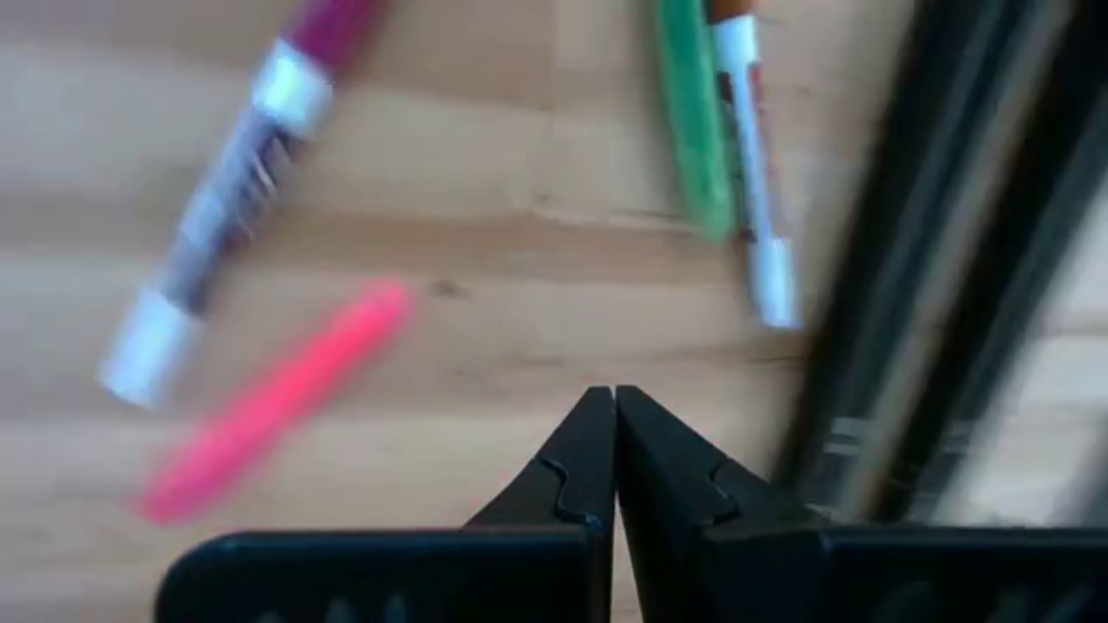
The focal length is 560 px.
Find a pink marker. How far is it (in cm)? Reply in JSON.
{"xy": [232, 442], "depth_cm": 14.8}
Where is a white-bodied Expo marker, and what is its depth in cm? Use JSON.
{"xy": [745, 94], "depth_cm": 14.3}
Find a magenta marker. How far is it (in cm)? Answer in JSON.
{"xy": [232, 199], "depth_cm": 12.9}
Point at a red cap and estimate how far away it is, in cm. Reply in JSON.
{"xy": [333, 32], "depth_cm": 11.8}
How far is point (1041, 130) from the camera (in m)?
0.17
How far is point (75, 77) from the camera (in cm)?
11.3
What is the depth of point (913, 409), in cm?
20.7
